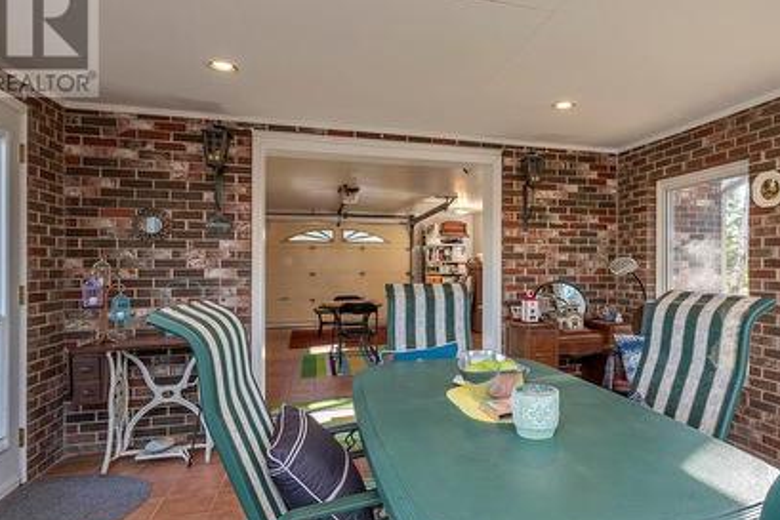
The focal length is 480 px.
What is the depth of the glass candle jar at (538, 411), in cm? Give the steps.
Edge pixels: (535, 383), (535, 440)
Real span ≈ 15.3 cm
Span in pixels = 440 − 383 = 57 px
Depth = focal length × real span ÷ span in pixels = 480 × 15.3 ÷ 57 = 128.8 cm
